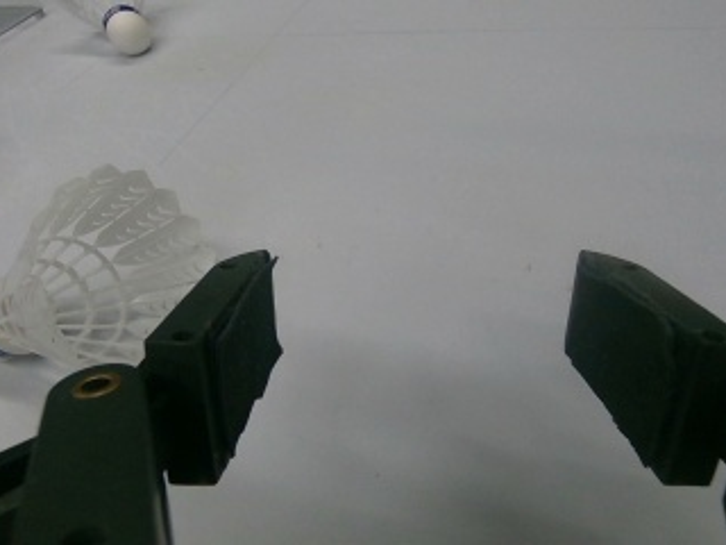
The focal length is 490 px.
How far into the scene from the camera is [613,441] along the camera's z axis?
0.120m

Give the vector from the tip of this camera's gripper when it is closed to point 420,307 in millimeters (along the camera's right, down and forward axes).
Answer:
(5, 3, 44)

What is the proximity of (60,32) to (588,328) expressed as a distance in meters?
0.443

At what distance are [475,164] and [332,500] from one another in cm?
13.6

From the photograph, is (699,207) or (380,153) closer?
(699,207)

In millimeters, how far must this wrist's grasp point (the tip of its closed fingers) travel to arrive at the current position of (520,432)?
45

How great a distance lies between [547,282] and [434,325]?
0.039 meters

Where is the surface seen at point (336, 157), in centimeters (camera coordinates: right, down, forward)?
(-1.1, -5.0, 21.6)

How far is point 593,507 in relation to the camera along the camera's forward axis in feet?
0.364

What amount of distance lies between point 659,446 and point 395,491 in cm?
6.7

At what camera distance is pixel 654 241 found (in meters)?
0.158

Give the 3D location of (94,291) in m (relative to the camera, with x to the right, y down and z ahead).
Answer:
(-0.090, 0.007, 0.169)

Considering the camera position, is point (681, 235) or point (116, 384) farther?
point (681, 235)

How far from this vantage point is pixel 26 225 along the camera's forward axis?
222 mm

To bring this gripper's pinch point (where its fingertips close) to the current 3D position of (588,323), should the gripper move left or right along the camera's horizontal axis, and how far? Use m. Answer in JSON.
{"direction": "right", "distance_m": 0.029}

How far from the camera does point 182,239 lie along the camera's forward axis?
0.167 meters

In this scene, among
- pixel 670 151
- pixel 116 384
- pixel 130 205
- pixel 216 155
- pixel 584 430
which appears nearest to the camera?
pixel 116 384

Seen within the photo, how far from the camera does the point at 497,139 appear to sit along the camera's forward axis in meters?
0.206

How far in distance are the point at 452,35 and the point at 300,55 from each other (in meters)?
0.088

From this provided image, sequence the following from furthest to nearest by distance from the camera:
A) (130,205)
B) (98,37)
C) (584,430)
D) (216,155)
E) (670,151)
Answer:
(98,37), (216,155), (670,151), (130,205), (584,430)

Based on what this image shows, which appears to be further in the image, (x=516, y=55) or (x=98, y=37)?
(x=98, y=37)

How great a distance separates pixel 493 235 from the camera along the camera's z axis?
0.171 metres

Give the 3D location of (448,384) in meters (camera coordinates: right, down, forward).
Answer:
(0.024, 0.032, 0.137)

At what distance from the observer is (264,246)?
7.32 inches

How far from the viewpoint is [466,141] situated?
0.209m

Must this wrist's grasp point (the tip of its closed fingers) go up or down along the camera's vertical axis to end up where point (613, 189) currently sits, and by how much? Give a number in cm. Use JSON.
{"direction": "up", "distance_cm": 3.9}
